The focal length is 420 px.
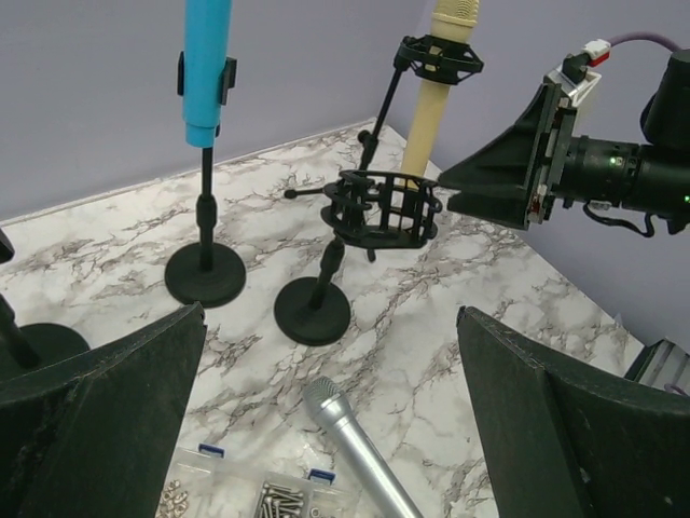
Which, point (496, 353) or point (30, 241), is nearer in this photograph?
point (496, 353)

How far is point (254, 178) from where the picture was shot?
2.481 ft

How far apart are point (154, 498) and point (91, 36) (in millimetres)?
570

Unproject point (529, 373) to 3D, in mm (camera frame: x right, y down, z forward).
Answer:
(40, 24, 92)

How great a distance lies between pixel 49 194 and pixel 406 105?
72.8 cm

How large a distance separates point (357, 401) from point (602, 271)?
0.552 meters

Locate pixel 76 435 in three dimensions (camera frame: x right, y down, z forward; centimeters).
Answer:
(-5.2, 3.3, 8.0)

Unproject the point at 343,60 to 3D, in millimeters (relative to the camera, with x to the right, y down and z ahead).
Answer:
(-9, -389, 805)

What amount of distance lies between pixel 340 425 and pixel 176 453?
179 mm

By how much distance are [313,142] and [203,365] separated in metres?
0.522

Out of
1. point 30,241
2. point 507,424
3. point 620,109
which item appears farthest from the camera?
point 620,109

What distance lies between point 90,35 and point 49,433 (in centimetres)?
57.8

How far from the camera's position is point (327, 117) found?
0.887 meters

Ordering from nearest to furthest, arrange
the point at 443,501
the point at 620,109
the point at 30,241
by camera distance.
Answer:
1. the point at 443,501
2. the point at 30,241
3. the point at 620,109

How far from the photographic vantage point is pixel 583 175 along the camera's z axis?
35.4 centimetres

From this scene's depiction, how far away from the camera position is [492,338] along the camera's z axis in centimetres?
11.6

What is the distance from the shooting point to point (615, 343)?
72.9cm

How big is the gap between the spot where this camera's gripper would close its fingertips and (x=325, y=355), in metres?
0.436

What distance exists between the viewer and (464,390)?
0.592 m

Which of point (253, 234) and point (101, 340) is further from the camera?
point (253, 234)

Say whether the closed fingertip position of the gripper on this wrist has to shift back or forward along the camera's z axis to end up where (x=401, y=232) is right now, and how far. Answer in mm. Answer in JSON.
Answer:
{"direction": "forward", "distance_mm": 225}

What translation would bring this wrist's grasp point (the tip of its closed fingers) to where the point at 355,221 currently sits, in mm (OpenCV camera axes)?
(12, -53, 197)

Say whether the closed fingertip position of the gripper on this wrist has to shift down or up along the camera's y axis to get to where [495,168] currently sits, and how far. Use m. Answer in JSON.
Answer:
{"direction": "up", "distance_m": 0.103}

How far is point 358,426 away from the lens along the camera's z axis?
0.489 meters

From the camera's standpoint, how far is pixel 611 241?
0.755 metres

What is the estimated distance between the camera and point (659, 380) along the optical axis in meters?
0.702
